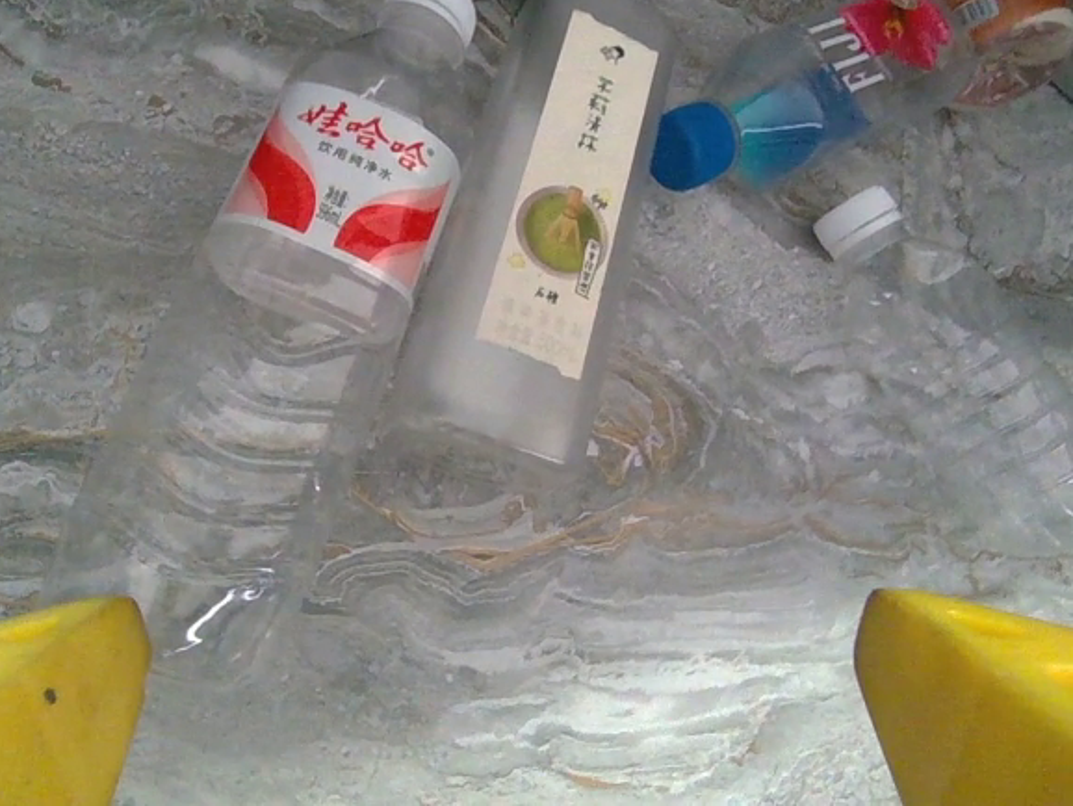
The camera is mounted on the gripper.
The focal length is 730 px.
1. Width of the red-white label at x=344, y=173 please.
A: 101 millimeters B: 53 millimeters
B
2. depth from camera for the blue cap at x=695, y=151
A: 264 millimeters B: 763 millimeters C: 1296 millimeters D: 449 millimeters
A
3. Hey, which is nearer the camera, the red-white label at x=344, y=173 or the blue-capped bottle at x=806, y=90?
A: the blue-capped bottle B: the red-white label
B
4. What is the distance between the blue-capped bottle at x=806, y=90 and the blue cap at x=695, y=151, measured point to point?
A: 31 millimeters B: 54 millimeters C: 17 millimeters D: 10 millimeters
B
